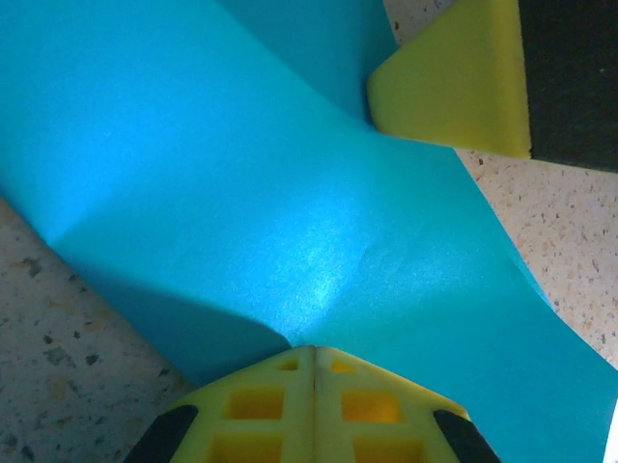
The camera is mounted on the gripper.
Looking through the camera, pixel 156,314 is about 0.078 metres away.
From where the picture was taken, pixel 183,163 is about 0.080 metres away.
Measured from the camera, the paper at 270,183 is 0.089 metres away.
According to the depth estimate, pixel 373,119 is 0.099 metres from the camera.
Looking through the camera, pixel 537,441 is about 0.130 metres away.
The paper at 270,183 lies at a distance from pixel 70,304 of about 0.048 metres.
